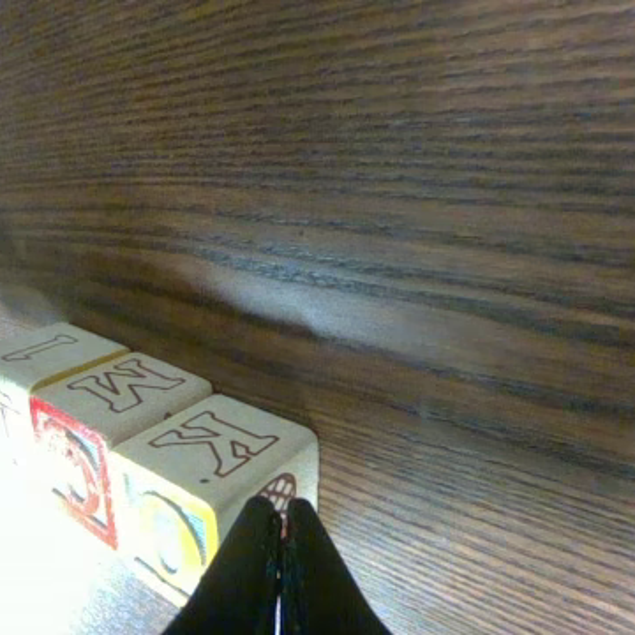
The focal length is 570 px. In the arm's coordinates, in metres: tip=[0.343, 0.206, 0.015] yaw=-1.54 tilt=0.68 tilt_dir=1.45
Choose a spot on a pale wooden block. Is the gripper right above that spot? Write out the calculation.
Pale wooden block: pixel (228, 452)
Spot straight below the gripper: (355, 457)
Error right in the picture ≈ -0.017 m
Error up in the picture ≈ 0.004 m
Picture right, in the arm's axes = (cos(yaw), sin(yaw)) = (cos(-1.54), sin(-1.54)) = (0.031, -1.000)
Picture up, in the arm's axes = (-sin(yaw), cos(yaw)) = (1.000, 0.031)
Move = error right × picture right + error up × picture up = -0.017 × (0.031, -1.000) + 0.004 × (1.000, 0.031) = (0.003, 0.017) m
Target = tip + move = (0.343, 0.206) + (0.003, 0.017) = (0.346, 0.223) m
Length of the move = √(0.003² + 0.017²) = 0.017 m
Lined up (within 0.02 m)? 0.017 < 0.02, so yes
